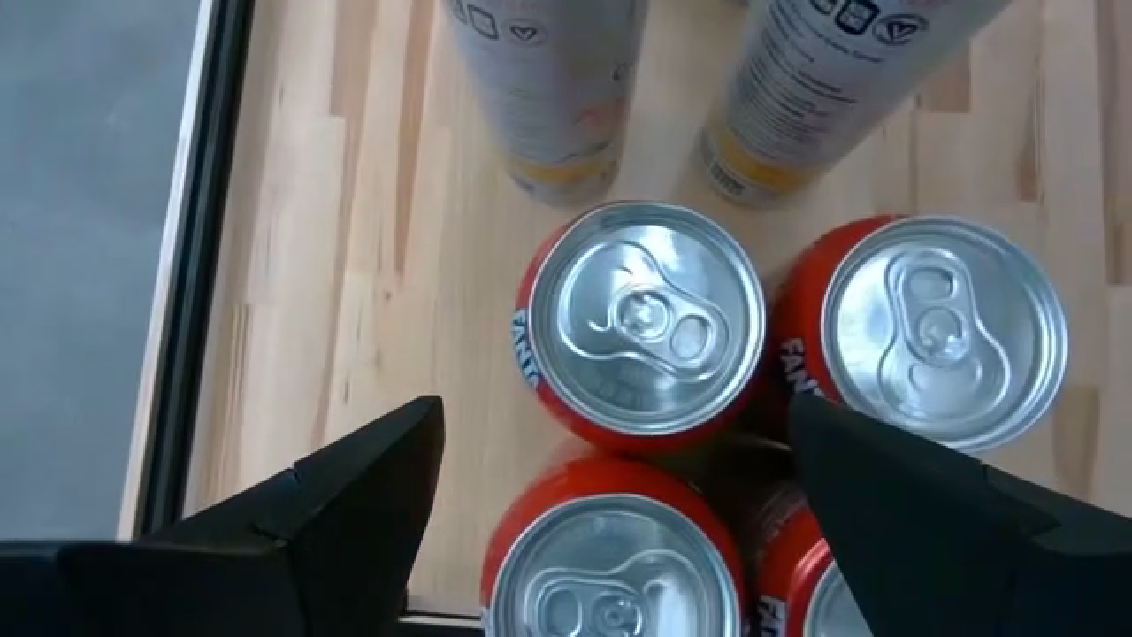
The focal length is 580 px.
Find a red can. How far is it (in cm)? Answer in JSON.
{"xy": [611, 542], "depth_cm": 12.5}
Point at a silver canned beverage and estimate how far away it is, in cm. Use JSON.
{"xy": [917, 324], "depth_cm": 12.9}
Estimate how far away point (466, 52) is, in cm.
15.6
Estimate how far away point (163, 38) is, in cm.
138.1
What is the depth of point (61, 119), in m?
1.365
